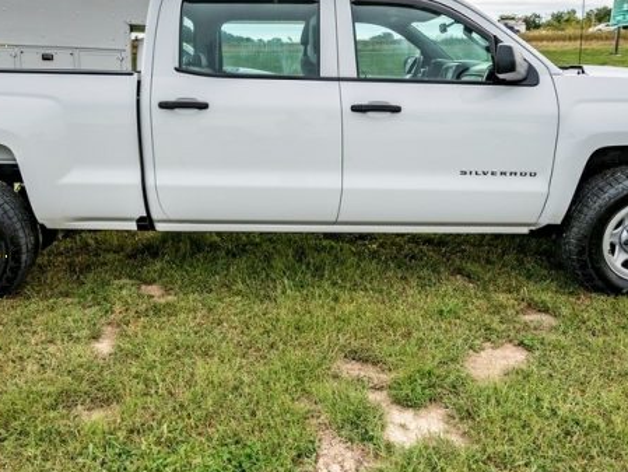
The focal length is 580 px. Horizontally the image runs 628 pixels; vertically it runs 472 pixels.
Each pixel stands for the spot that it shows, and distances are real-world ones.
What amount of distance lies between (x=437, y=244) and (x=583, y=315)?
4.28ft

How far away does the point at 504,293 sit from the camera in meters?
3.77

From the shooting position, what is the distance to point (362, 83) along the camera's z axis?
3337 millimetres

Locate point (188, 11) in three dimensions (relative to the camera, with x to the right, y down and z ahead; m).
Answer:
(-0.75, -1.34, 3.31)

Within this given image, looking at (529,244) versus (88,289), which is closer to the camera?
(88,289)

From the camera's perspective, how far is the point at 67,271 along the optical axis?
3.92 metres

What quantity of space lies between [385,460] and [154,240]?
2826 mm

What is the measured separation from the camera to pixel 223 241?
177 inches

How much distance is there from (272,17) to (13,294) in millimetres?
2343

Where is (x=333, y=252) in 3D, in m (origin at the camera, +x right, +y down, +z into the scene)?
(0.14, 0.11, 4.27)

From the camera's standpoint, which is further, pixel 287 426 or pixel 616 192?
pixel 616 192

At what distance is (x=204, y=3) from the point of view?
11.0 ft

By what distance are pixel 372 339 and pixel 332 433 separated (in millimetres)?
776

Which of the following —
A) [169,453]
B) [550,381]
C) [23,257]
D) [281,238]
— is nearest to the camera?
[169,453]

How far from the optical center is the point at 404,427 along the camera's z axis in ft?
8.26

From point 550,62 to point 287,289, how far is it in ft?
7.03

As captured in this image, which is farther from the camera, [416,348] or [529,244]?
[529,244]

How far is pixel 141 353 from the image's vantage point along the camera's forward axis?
294cm

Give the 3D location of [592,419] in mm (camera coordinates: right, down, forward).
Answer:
(1139, 746, 2561)

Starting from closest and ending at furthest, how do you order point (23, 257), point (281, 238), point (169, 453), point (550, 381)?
point (169, 453) < point (550, 381) < point (23, 257) < point (281, 238)

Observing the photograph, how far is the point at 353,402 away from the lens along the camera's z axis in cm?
259

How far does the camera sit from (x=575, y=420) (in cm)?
257

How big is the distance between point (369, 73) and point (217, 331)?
172cm
